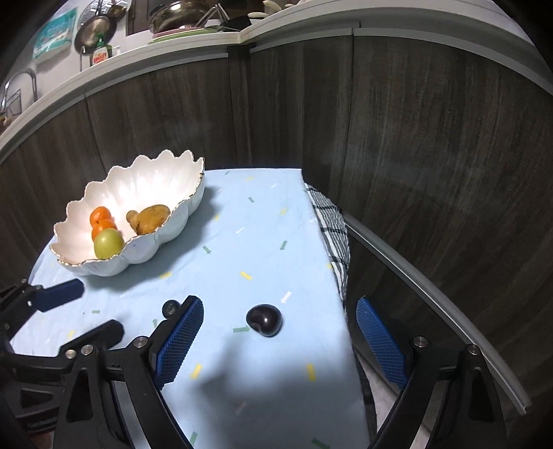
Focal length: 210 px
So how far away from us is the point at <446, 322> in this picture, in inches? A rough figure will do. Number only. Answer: 9
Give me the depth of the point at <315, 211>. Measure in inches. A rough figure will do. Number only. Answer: 11
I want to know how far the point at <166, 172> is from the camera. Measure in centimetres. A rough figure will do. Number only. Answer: 35
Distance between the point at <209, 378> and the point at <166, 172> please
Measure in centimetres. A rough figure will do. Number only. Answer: 35
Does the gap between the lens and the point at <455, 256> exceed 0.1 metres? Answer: yes
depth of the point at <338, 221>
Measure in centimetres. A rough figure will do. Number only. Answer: 29
